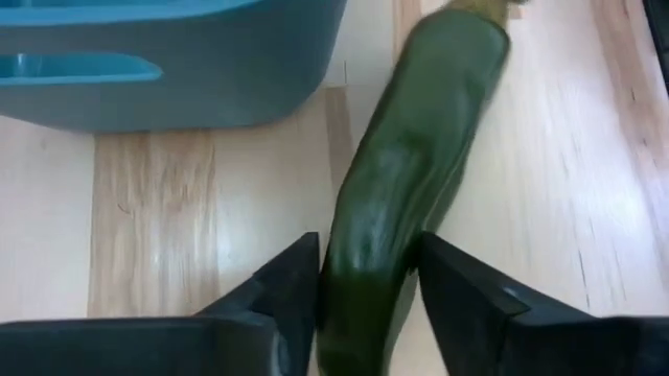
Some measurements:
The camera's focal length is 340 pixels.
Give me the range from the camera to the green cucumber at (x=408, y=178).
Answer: Depth: 3.6 in.
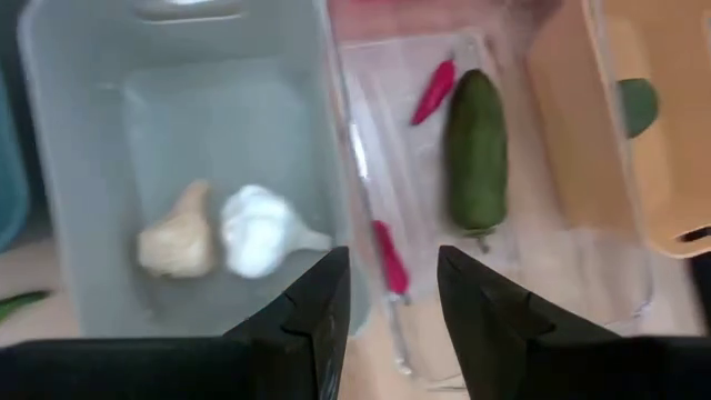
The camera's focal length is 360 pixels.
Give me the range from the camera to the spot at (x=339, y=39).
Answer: Depth: 10.7 in.
